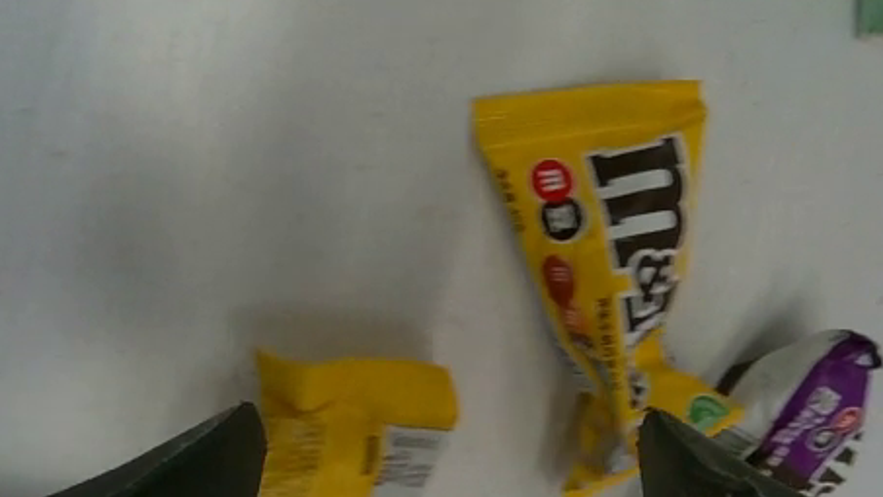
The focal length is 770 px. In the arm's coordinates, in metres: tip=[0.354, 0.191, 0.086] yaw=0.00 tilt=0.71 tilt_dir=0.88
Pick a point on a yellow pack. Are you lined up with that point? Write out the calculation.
Yellow pack: at (359, 427)
Where the gripper would land, going straight down: (334, 321)
Gap right in the picture ≈ -0.003 m
Gap up in the picture ≈ -0.020 m
Picture right, in the arm's axes = (cos(yaw), sin(yaw)) = (cos(0.00), sin(0.00)) = (1.000, 0.000)
Picture up, in the arm's axes = (-sin(yaw), cos(yaw)) = (0.000, 1.000)
Move = gap right · picture right + gap up · picture up = -0.003 · (1.000, 0.000) + (-0.020) · (0.000, 1.000) = (-0.003, -0.020) m
New position = tip + move = (0.354, 0.191) + (-0.003, -0.020) = (0.351, 0.171) m
Distance to move = √((-0.003)² + (-0.020)²) = 0.02022 m
Lined up (within 0.02 m)? 0.02022 ≥ 0.02, so no
